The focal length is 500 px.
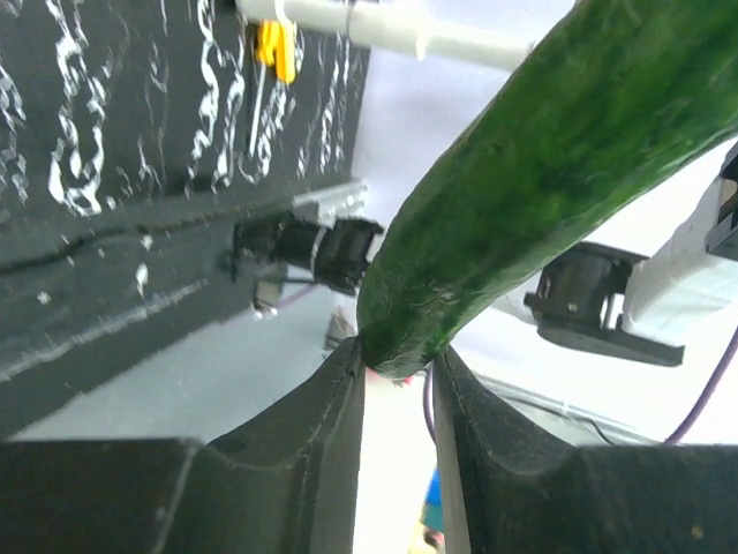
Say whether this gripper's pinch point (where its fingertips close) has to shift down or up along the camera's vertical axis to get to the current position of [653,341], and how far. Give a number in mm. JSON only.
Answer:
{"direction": "down", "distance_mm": 36}

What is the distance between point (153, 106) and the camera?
39.7 centimetres

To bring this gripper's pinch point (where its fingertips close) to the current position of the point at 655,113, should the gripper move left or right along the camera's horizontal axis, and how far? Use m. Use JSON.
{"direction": "right", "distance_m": 0.030}

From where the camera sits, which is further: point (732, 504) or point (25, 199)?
point (25, 199)

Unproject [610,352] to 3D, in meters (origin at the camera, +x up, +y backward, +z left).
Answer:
(-0.069, -0.436, -0.220)

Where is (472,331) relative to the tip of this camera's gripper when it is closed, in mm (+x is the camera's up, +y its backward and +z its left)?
(-76, -702, -171)

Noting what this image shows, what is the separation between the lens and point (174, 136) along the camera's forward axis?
1.405ft

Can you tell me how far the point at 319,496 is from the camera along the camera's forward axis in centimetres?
7.2

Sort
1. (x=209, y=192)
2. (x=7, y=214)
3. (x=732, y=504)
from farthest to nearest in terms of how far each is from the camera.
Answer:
(x=209, y=192) > (x=7, y=214) > (x=732, y=504)

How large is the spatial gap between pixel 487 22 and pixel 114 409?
710 millimetres

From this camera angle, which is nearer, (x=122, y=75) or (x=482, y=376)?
(x=122, y=75)

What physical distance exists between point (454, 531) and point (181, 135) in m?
0.425

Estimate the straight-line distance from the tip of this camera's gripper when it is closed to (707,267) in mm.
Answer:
227

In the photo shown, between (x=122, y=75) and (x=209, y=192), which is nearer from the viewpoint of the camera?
(x=122, y=75)

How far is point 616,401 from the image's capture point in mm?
796

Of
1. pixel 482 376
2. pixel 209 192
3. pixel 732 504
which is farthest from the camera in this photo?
pixel 482 376

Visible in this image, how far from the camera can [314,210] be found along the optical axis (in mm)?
718

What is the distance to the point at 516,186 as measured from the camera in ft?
0.263

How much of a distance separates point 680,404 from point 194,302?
74.1cm

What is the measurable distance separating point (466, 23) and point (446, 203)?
77.7cm

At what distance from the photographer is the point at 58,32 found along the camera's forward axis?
12.24 inches

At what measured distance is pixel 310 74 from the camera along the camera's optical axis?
61.2 centimetres

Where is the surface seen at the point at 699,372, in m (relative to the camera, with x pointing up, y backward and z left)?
(-0.148, -0.734, -0.515)

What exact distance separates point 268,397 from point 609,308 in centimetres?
52.1

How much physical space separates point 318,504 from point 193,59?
0.433 meters

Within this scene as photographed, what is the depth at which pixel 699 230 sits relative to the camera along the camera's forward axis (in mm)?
279

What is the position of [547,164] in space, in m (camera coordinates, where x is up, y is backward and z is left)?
(0.017, -0.075, -0.028)
